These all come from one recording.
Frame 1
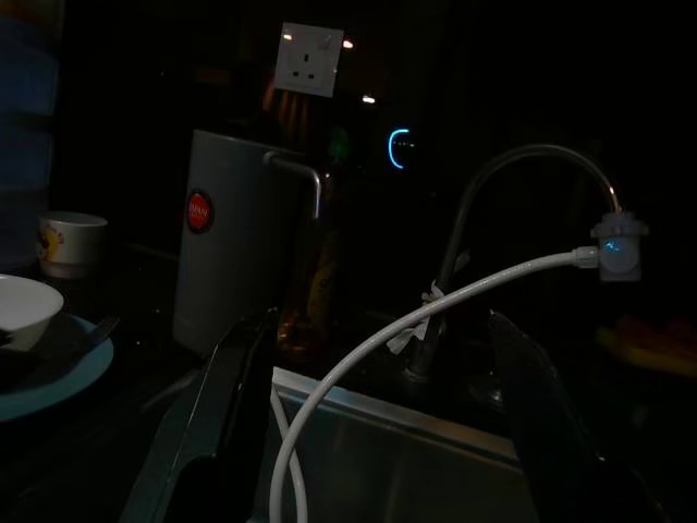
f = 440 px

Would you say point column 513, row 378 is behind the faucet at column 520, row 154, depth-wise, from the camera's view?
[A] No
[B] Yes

[A] No

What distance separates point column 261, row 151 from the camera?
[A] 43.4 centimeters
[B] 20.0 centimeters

[A] 43.4 centimeters

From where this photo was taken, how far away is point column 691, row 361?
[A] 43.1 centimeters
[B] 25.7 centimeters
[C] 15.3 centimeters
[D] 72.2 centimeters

[A] 43.1 centimeters

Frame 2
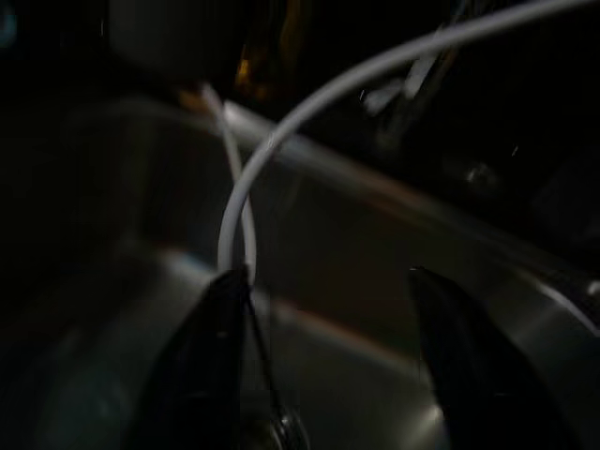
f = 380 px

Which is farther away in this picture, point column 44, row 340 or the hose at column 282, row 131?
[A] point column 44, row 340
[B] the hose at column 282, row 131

[A] point column 44, row 340

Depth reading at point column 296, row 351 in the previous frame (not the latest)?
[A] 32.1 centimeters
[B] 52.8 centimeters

[B] 52.8 centimeters

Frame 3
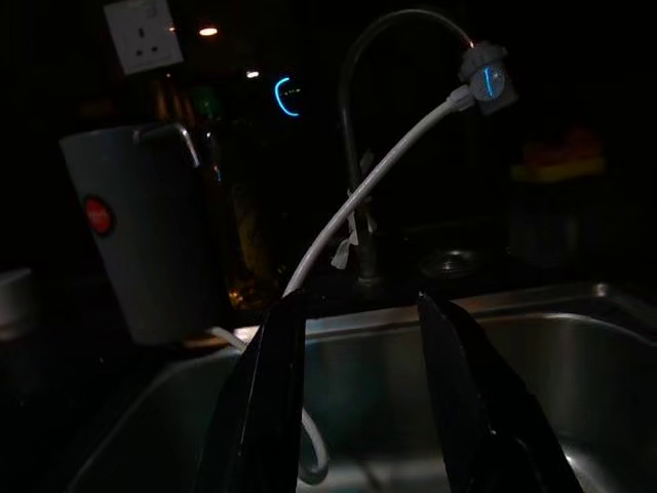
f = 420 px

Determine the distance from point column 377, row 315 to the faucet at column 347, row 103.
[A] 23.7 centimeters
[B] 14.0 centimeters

[A] 23.7 centimeters

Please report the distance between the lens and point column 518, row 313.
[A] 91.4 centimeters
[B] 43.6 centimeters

[B] 43.6 centimeters

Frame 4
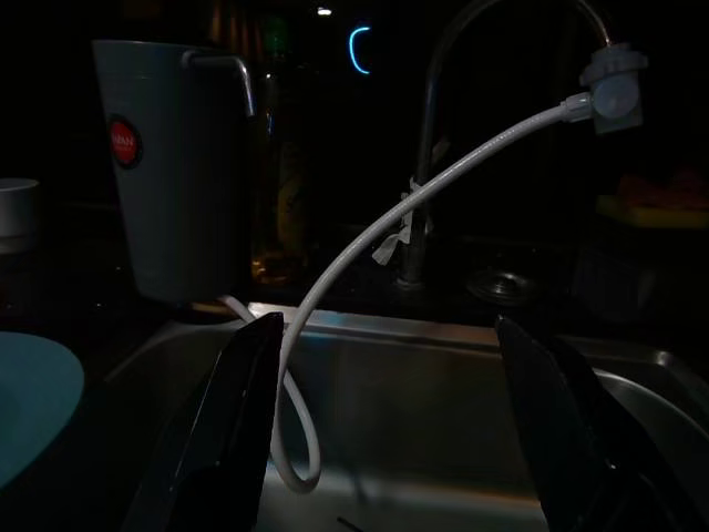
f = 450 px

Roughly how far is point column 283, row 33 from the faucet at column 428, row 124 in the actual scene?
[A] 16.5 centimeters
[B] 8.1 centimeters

[A] 16.5 centimeters

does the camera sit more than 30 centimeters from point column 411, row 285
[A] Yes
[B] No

[A] Yes

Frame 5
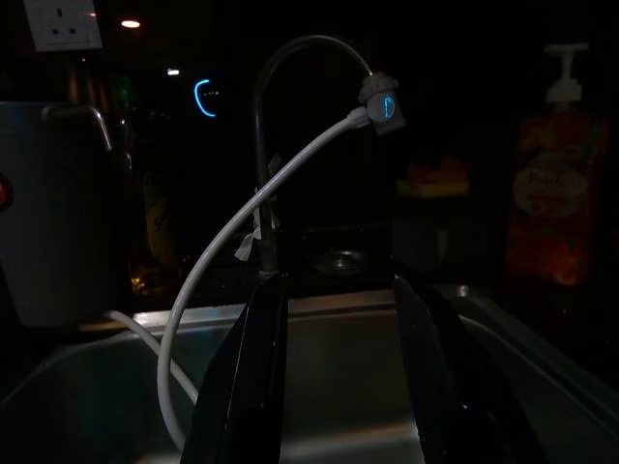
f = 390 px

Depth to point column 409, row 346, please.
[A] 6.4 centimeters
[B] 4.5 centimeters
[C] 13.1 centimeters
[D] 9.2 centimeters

[D] 9.2 centimeters

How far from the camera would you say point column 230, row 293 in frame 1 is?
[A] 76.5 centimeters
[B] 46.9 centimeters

[B] 46.9 centimeters

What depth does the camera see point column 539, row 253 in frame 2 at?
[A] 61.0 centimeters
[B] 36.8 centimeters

[B] 36.8 centimeters

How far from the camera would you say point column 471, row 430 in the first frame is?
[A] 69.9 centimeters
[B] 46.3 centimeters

[B] 46.3 centimeters

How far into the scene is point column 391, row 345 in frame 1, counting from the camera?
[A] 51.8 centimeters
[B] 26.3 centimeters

[A] 51.8 centimeters

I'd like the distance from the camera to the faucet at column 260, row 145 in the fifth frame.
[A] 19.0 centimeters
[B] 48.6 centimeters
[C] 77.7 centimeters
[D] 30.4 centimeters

[B] 48.6 centimeters

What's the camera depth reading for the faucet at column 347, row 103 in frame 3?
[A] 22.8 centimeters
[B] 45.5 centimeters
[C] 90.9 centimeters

[B] 45.5 centimeters

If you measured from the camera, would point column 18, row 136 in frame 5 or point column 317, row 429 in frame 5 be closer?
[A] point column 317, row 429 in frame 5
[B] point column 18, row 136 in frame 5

[B] point column 18, row 136 in frame 5

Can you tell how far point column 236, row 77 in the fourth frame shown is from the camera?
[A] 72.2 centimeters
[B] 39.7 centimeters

[B] 39.7 centimeters

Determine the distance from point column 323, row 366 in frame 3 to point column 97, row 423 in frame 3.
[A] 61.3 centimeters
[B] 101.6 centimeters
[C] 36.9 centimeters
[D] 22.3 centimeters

[D] 22.3 centimeters

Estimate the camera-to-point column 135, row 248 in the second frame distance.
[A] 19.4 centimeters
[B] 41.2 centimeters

[B] 41.2 centimeters

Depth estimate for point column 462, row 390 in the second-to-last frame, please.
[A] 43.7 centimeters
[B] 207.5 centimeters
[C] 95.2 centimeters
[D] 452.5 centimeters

[A] 43.7 centimeters

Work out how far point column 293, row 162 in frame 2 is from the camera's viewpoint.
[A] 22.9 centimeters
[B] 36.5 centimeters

[B] 36.5 centimeters

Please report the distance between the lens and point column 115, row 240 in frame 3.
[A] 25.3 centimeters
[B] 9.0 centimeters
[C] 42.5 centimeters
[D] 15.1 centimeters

[C] 42.5 centimeters

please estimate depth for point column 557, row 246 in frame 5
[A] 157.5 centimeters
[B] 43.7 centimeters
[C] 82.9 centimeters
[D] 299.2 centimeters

[B] 43.7 centimeters

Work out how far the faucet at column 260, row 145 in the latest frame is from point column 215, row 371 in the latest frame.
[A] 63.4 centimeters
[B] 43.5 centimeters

[B] 43.5 centimeters

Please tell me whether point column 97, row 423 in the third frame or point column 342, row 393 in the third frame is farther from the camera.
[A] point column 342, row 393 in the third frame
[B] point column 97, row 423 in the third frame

[A] point column 342, row 393 in the third frame

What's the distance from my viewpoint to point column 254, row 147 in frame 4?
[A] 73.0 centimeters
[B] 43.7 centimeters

[B] 43.7 centimeters

